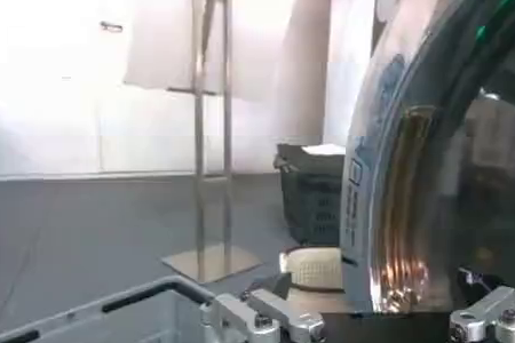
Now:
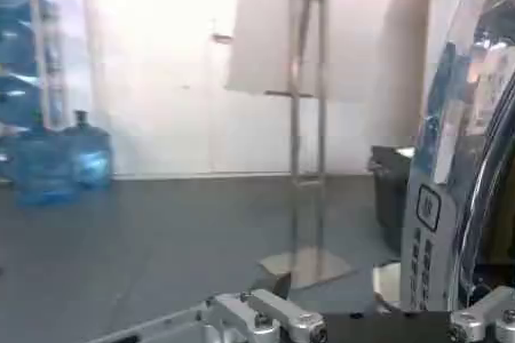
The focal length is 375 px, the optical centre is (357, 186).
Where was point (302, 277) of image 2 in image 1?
[210, 272]
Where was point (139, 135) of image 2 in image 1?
[5, 130]
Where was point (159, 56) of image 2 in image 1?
[31, 41]
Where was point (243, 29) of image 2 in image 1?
[143, 22]
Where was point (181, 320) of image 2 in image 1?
[85, 314]
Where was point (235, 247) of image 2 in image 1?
[135, 248]
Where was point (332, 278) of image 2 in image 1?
[241, 271]
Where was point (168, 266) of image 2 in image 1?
[57, 272]
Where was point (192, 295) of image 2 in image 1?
[89, 298]
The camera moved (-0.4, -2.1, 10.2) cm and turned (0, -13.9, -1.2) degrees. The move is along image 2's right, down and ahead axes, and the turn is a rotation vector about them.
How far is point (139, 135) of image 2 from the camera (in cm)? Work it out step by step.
Same point in image 1: (5, 130)
Lens distortion: too large to triangulate
Depth ≈ 275.5 cm
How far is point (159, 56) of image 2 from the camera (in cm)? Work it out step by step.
Same point in image 1: (31, 41)
Lens distortion: too large to triangulate
Depth ≈ 269.5 cm
